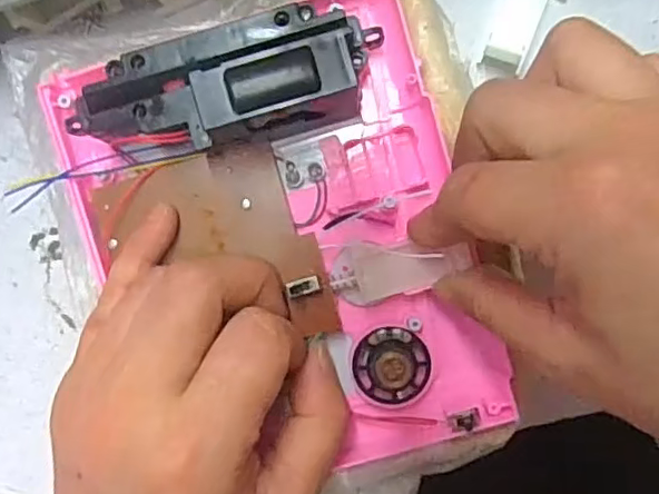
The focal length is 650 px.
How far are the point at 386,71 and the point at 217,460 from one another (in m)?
0.144

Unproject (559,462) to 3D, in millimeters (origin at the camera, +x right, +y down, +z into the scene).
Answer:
(122, 115, 349)

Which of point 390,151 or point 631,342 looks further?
point 390,151

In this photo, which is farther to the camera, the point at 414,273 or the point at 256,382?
the point at 414,273

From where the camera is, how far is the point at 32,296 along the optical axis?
282mm

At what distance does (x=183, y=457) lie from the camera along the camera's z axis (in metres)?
0.177

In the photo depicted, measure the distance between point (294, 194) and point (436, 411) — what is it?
0.313 ft

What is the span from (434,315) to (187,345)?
0.099 metres

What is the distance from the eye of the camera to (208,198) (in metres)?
0.236

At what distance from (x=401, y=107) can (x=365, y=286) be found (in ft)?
0.218

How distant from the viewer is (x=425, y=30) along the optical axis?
0.759 ft

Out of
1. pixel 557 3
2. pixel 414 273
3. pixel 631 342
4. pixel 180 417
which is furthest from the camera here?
pixel 557 3

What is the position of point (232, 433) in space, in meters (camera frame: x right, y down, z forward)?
(-0.027, 0.052, 0.183)

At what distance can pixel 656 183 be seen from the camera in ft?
0.488

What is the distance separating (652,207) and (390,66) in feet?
0.386

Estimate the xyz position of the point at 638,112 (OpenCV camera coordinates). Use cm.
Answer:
(7.7, -3.4, 16.4)

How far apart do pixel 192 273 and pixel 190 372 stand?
2.9cm

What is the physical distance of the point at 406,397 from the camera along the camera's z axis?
240 millimetres

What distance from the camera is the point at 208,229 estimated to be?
237 millimetres

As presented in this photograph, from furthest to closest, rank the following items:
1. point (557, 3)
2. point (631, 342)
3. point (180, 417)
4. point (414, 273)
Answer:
point (557, 3) > point (414, 273) > point (180, 417) > point (631, 342)

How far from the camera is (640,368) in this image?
15.5 cm

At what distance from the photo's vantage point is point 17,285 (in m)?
0.282
